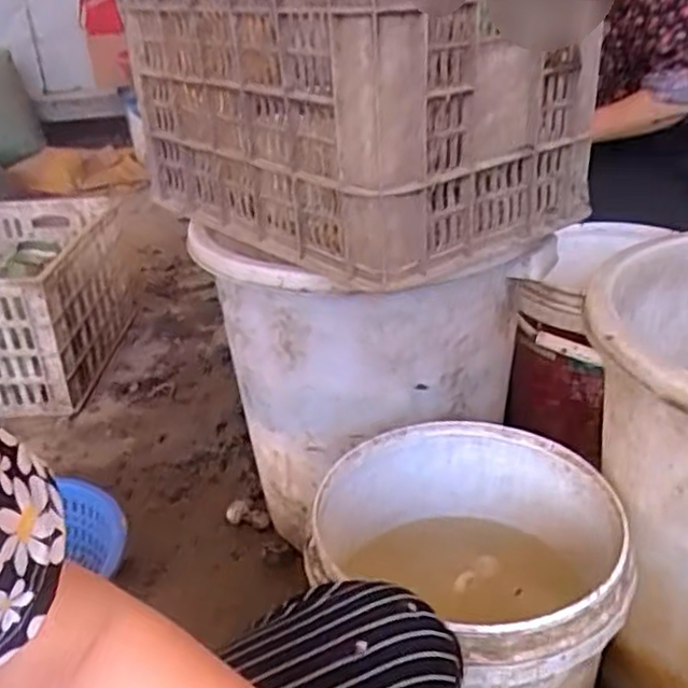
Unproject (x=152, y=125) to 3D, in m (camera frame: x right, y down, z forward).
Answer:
(-0.260, -0.297, 1.011)

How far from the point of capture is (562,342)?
1.053 metres

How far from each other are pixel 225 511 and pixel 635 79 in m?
1.231

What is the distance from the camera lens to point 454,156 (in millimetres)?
766

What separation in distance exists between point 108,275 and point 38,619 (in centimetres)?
169.5

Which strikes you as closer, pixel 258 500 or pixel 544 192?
pixel 544 192

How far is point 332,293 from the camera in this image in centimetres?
81.4

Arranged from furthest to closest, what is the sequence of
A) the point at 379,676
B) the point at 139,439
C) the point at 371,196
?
the point at 139,439
the point at 371,196
the point at 379,676

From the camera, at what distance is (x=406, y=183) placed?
28.07 inches

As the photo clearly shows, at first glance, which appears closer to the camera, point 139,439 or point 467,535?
point 467,535

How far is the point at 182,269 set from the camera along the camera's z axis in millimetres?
2346

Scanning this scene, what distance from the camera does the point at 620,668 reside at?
2.731 ft

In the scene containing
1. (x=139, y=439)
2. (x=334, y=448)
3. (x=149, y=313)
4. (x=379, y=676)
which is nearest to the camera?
(x=379, y=676)

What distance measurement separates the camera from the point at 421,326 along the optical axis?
88.0 cm

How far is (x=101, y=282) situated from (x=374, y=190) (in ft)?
4.395

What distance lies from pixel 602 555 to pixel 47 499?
0.622 meters

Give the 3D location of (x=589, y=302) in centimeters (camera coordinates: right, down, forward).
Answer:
(24.1, -4.1, 73.5)

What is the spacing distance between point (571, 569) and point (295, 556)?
1.583 feet

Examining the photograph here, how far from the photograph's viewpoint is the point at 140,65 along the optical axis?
0.973m

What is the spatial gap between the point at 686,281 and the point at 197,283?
1.576 m

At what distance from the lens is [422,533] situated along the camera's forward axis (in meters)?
0.883

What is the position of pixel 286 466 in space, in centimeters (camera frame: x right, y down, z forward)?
(-8.1, 17.3, 105.5)

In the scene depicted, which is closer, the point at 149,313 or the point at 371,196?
the point at 371,196
